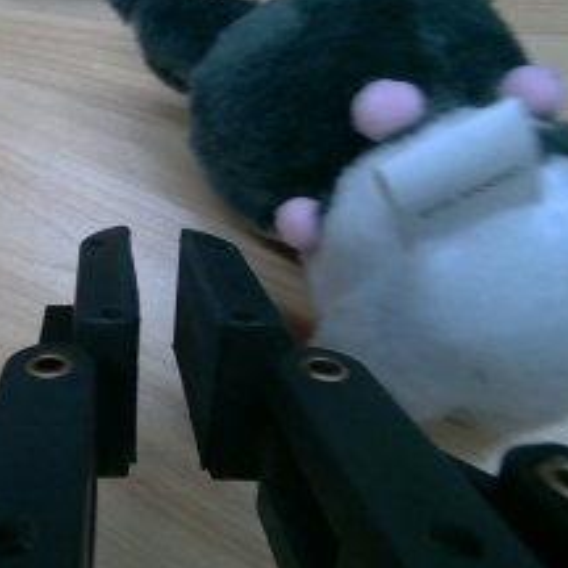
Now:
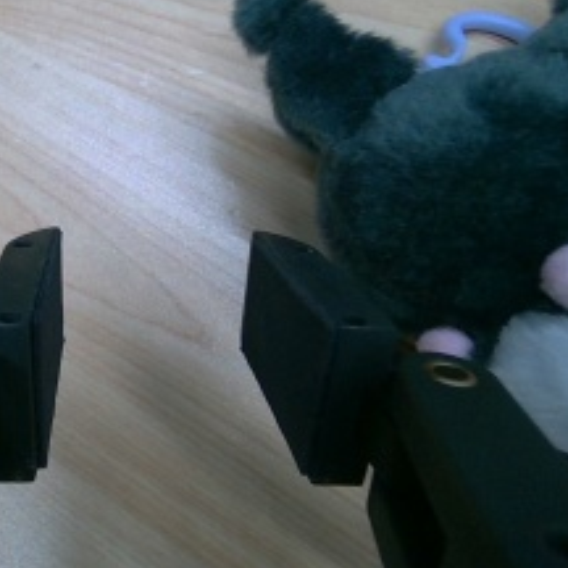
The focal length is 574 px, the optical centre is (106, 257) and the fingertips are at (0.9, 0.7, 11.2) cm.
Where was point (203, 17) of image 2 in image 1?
[106, 26]
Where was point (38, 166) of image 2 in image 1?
out of view
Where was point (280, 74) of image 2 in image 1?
[143, 24]
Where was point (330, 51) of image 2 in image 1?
[183, 1]
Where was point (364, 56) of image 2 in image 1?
[212, 2]
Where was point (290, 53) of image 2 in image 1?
[148, 6]
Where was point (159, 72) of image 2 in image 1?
[67, 70]
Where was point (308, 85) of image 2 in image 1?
[163, 25]
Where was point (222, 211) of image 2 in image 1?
[123, 169]
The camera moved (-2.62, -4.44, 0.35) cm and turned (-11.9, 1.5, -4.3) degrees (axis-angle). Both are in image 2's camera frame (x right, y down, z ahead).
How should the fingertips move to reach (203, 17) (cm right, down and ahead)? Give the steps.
Same point in image 1: (106, 26)
Lens distortion: small
Corrected for the turn = (106, 26) rotated by (11.9, -1.5, 4.3) degrees = (114, -127)
Disparity in y = -127 - 17 = -144 px
Pixels from centre = -127 - 257 = -384 px
Depth = (focal length * move down - pixels from centre * move ahead) / disparity = (574 * (-4.44) - (-384) * 0.35) / (-144) = (-2548.56 - (-134.4)) / (-144) = -2414.16 / (-144) = 16.8 cm
Right of the camera = (x - centre x) * depth / focal length = (203 - 106) * 16.8 / 574 = 2.8 cm
Down from the camera = (y - centre y) * depth / focal length = (17 - 257) * 16.8 / 574 = -7.0 cm
From the fingertips = (right, down, depth) - fingertips = (2.8, -7.0, 16.8) - (0.9, 0.7, 11.2) = (1.9, -7.7, 5.6) cm
If I closed now, would that point be between the fingertips? no
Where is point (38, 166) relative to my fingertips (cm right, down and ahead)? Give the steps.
Same point in image 1: out of view, so can't triangulate
Depth: about 15.4 cm
Right of the camera = (x - centre x) * depth / focal length = (38 - 106) * 15.4 / 574 = -1.8 cm
Down from the camera = (y - centre y) * depth / focal length = (166 - 257) * 15.4 / 574 = -2.4 cm
From the fingertips = (right, down, depth) - fingertips = (-1.8, -2.4, 15.4) - (0.9, 0.7, 11.2) = (-2.7, -3.1, 4.2) cm
If I closed now, would that point be between the fingertips? no
